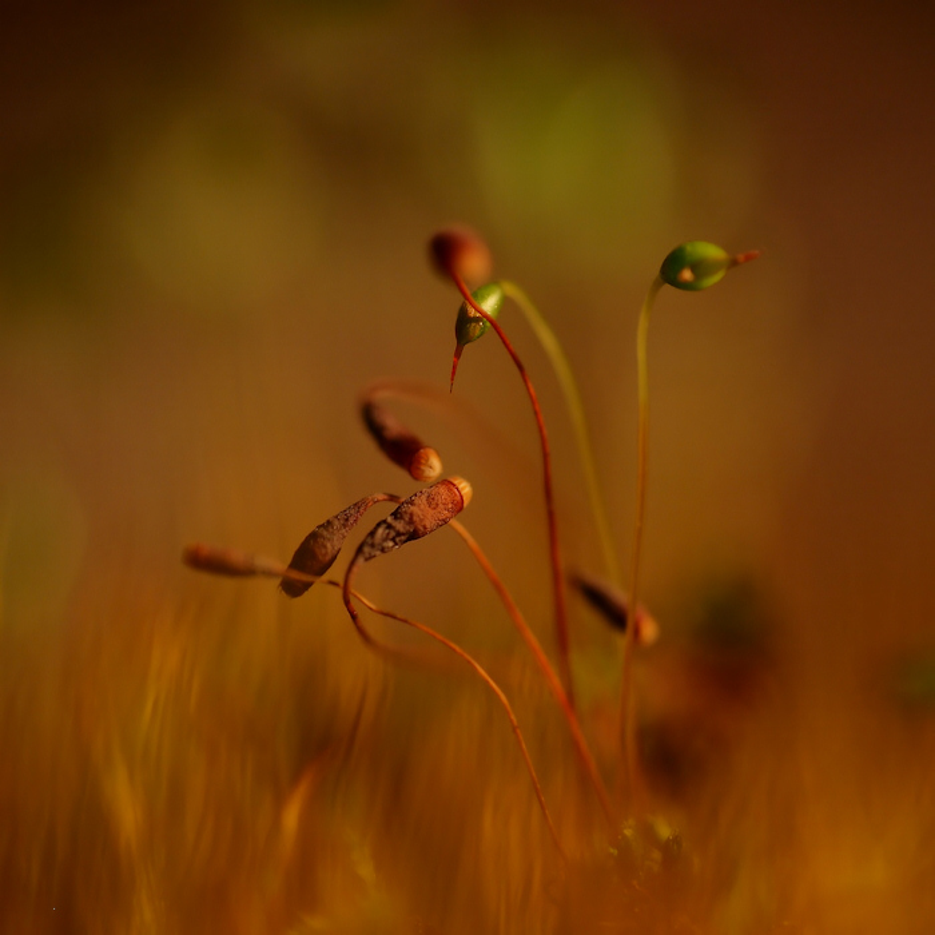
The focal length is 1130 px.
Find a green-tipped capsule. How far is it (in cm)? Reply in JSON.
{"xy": [474, 319], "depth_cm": 2.4}
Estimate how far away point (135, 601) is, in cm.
3.3
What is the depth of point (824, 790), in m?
0.03
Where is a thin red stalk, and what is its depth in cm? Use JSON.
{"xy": [548, 500], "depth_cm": 2.6}
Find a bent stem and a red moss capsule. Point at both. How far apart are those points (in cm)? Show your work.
Bent stem: at (636, 548), depth: about 2.5 cm
Red moss capsule: at (401, 442), depth: about 2.6 cm
Difference across the image: about 0.6 cm
Depth difference = 2.6 - 2.5 = 0.1 cm
Straight-line distance = sqrt(difference across the image^2 + depth difference^2) = sqrt(0.6^2 + 0.1^2) = 0.6 cm
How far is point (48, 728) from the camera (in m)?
0.03
